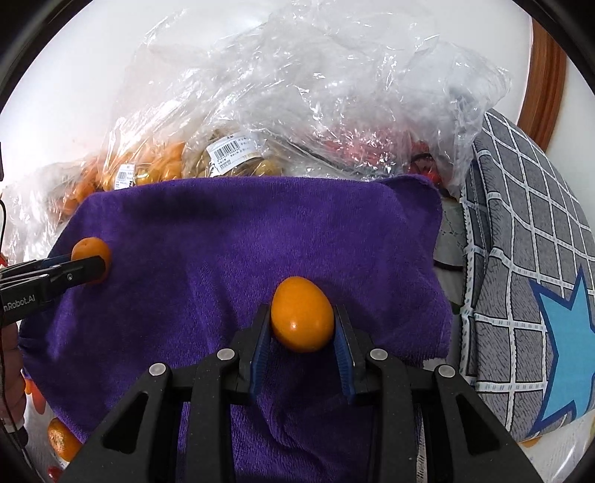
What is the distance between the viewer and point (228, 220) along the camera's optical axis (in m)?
0.173

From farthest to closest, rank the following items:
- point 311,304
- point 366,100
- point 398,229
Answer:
point 366,100
point 398,229
point 311,304

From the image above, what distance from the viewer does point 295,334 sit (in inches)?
3.95

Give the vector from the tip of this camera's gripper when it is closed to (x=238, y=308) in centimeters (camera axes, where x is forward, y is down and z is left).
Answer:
(0.4, -0.3, 4.0)

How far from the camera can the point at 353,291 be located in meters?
0.134

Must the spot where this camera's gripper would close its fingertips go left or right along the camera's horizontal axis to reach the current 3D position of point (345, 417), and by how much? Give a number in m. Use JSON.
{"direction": "right", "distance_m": 0.020}

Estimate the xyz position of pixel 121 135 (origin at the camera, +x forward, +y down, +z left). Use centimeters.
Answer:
(21.6, -16.5, 25.4)

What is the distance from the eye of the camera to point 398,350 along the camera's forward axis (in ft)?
0.281

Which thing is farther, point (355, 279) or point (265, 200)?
point (265, 200)

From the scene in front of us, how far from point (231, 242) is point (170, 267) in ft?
0.173

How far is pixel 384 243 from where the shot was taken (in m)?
0.129

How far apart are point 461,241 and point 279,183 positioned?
156 mm

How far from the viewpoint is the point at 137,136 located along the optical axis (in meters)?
0.218

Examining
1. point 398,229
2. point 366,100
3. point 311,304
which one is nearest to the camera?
point 311,304

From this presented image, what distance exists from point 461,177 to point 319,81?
0.155 metres

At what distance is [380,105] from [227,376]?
7.87 inches

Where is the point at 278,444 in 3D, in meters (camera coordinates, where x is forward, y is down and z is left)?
(0.083, 0.094, 0.012)

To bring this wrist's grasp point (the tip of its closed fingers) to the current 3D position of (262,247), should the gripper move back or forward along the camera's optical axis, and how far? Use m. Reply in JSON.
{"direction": "forward", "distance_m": 0.032}

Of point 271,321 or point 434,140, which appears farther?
point 434,140

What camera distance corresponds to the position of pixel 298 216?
16.0cm

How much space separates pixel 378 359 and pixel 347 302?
0.192 ft

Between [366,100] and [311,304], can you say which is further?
[366,100]

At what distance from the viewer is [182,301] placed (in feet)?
0.447

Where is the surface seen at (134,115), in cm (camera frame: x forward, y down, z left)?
(20.8, -18.9, 22.9)

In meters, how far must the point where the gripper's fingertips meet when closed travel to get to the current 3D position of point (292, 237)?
0.057

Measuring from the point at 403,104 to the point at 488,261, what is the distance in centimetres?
12.8

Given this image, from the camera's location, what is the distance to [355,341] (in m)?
0.085
